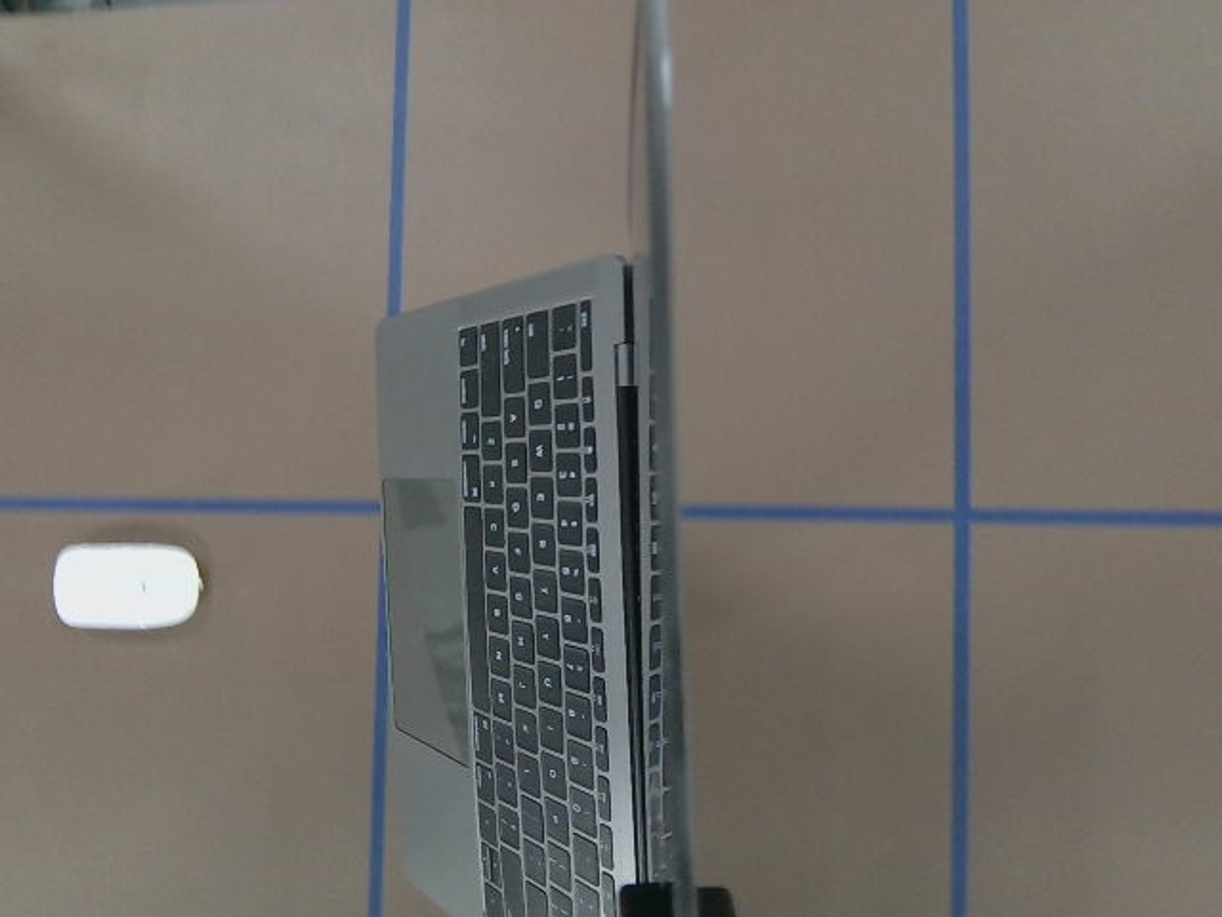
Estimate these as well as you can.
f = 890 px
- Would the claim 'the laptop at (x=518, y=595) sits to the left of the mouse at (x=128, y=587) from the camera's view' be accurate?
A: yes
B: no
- B: no
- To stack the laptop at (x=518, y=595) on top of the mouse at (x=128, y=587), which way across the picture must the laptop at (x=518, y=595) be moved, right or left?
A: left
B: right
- A: left
